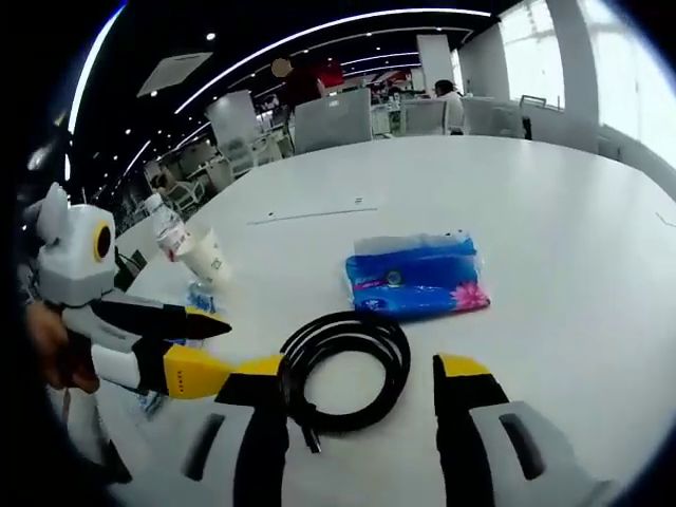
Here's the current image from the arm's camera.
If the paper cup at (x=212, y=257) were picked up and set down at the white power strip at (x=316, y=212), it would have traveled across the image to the right.
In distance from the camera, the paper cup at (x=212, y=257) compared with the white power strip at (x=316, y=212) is closer.
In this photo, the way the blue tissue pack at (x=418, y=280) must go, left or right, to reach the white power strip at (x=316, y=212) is left.
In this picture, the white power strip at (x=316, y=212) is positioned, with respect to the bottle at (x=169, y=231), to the right.
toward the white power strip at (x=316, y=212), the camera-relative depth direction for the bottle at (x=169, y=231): farther
